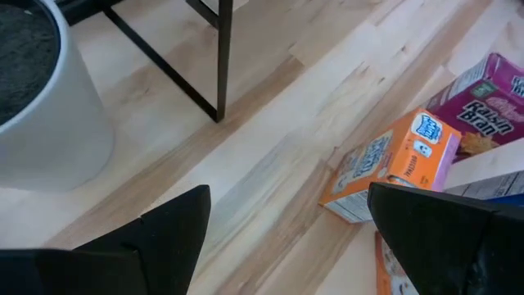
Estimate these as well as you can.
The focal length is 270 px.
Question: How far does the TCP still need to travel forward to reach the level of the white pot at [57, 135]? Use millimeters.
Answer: 61 mm or so.

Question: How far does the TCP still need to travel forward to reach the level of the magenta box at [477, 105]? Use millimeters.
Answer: 156 mm or so.

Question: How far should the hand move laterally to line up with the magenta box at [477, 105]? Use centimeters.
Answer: I'd say 19.4 cm right.

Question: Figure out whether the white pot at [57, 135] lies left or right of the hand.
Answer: That's left.

